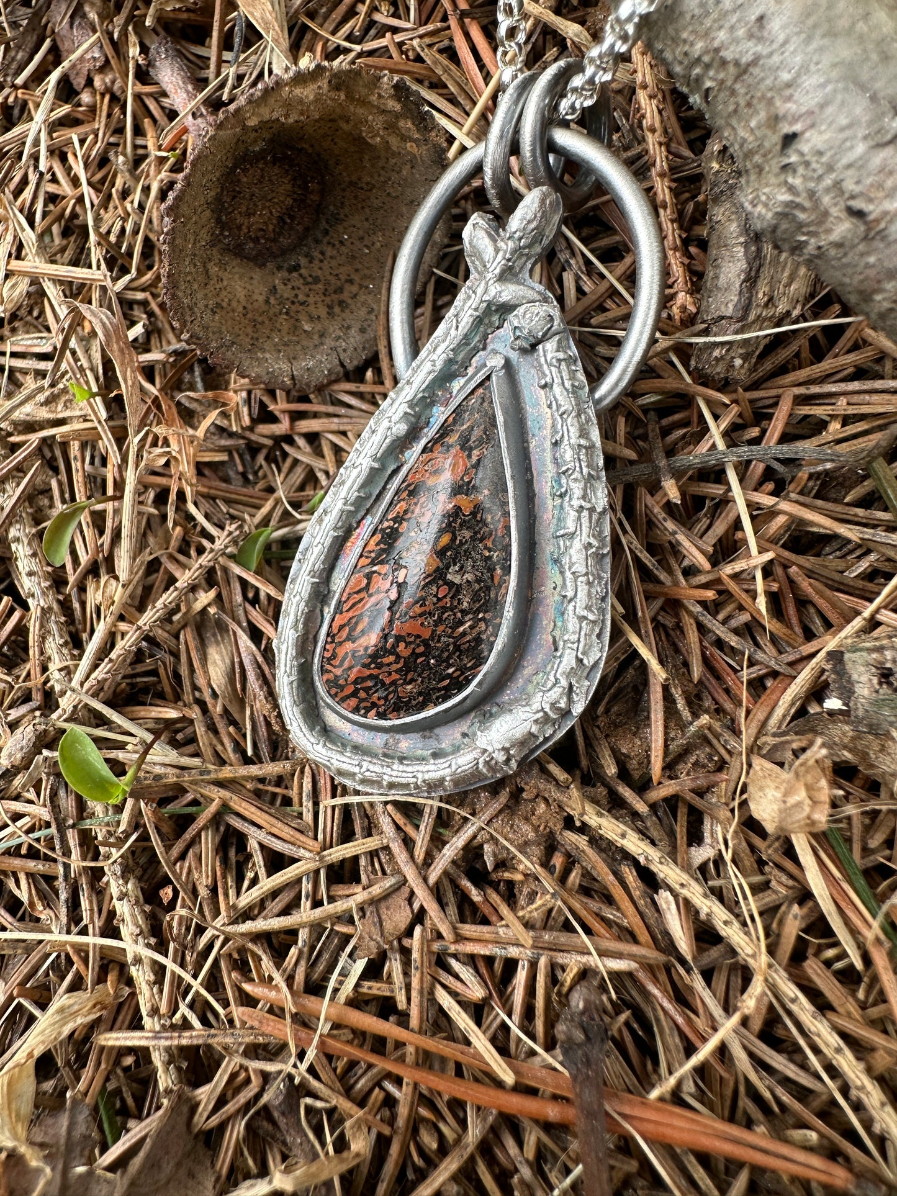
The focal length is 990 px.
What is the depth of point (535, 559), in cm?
7.8
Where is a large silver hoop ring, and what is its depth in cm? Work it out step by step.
Pixel: (636, 232)
Edge pixels: (400, 249), (663, 261)
Size in pixels = √((663 - 400)² + (261 - 249)²) = 263 px
Actual size ≈ 2.0 cm
Distance = focal length · actual size / size in pixels = 990 · 2.0 / 263 = 7.5 cm
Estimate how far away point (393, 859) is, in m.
0.077
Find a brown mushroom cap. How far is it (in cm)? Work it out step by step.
Pixel: (297, 221)
Edge pixels: (225, 365), (371, 73)
Size in pixels = √((371 - 225)² + (365 - 73)²) = 326 px
Actual size ≈ 2.8 cm
Distance = focal length · actual size / size in pixels = 990 · 2.8 / 326 = 8.5 cm
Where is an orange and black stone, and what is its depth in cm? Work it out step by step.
Pixel: (427, 578)
Edge pixels: (375, 717), (489, 386)
Size in pixels = √((489 - 375)² + (717 - 386)²) = 350 px
Actual size ≈ 2.7 cm
Distance = focal length · actual size / size in pixels = 990 · 2.7 / 350 = 7.6 cm
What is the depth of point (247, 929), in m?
0.076
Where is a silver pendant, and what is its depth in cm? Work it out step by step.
Pixel: (462, 526)
Edge pixels: (395, 794), (572, 134)
Size in pixels = √((572 - 395)² + (794 - 134)²) = 683 px
Actual size ≈ 5.3 cm
Distance = focal length · actual size / size in pixels = 990 · 5.3 / 683 = 7.7 cm
